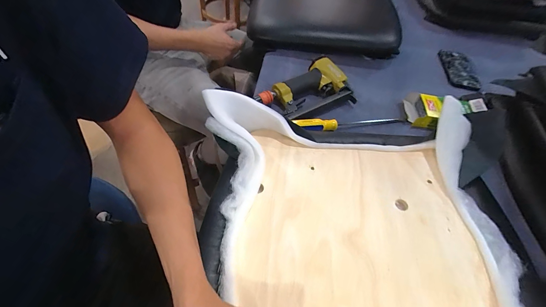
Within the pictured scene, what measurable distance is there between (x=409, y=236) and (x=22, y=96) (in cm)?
45.3

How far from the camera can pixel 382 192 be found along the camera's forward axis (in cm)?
41.3

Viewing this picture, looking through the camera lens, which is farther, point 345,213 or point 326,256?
point 345,213

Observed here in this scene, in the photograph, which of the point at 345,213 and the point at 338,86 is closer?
the point at 345,213

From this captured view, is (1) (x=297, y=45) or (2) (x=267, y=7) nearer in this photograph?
(1) (x=297, y=45)

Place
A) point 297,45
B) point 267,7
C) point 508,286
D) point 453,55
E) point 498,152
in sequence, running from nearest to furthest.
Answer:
point 508,286 → point 498,152 → point 297,45 → point 453,55 → point 267,7

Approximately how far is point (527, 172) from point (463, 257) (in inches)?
11.63

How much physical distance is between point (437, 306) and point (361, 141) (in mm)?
272

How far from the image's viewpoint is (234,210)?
0.360 m

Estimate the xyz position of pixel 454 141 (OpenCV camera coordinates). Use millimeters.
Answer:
(316, -21, 452)

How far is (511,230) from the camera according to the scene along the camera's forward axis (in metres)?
0.435

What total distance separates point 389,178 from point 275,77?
0.417 m

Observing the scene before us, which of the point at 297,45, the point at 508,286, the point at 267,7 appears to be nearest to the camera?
the point at 508,286

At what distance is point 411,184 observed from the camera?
0.422m

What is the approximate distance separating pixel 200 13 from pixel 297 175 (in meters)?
1.966

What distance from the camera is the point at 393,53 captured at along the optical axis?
732mm

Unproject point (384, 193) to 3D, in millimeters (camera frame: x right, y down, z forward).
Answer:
(176, 64, 411)

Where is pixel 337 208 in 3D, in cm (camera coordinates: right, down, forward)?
(9.6, 8.2, 38.8)

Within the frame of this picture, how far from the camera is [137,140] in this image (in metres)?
0.330

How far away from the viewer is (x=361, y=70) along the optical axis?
69.8cm

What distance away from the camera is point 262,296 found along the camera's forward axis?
0.312m

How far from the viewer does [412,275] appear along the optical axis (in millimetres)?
340

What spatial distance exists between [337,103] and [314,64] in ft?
0.384
